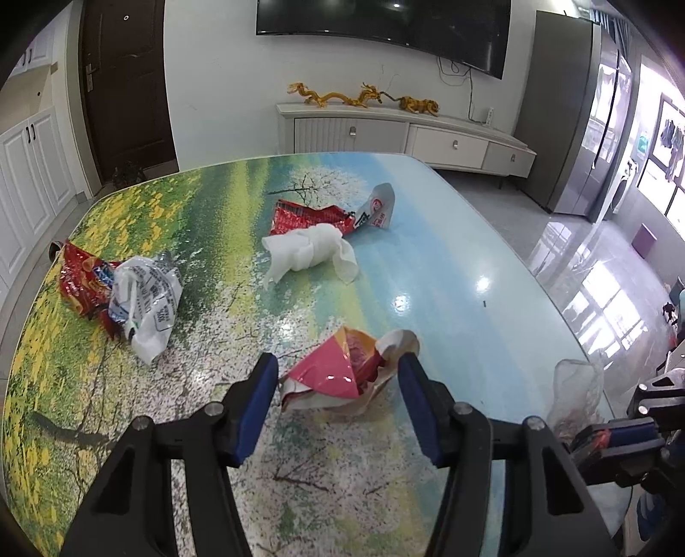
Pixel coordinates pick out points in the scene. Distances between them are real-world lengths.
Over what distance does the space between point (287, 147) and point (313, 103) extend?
11.58 inches

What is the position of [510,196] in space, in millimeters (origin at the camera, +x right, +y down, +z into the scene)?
(1272, -684, 1562)

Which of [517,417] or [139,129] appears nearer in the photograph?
[517,417]

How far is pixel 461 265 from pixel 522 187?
216.9 centimetres

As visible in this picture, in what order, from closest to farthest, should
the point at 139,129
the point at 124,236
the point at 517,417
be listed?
the point at 517,417
the point at 124,236
the point at 139,129

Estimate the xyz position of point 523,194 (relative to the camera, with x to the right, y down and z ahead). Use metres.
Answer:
(1.517, -0.776, 1.672)

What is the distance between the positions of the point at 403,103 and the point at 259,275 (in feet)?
4.905

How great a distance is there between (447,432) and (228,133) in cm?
156.1

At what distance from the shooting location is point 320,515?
0.311ft

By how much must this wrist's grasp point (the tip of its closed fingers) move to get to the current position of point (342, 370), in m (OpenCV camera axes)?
(0.002, -0.001, -0.025)

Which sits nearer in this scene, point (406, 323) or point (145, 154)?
point (406, 323)

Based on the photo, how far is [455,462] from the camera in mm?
58

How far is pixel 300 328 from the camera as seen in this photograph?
0.172m

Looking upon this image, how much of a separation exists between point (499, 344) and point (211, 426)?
191 millimetres

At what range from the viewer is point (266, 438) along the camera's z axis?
0.400 feet

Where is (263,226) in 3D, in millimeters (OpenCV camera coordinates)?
(-75, -62, 246)

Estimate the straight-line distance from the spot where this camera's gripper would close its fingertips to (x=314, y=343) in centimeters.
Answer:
3.8

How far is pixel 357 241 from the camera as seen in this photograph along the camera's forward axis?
0.236 meters

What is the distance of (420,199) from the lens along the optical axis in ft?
1.000

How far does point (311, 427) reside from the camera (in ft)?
0.421

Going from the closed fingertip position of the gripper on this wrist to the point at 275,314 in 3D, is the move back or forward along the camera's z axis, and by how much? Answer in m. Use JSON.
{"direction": "forward", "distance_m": 0.047}

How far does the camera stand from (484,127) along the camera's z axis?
1.396 m

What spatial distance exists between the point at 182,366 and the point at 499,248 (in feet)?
1.041

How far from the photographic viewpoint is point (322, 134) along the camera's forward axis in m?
1.069

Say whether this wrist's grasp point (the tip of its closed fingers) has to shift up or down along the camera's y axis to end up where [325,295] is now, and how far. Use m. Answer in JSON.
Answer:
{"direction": "up", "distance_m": 0.030}

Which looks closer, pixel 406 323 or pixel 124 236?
pixel 406 323

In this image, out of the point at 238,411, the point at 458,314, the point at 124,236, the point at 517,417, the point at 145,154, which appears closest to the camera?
the point at 238,411
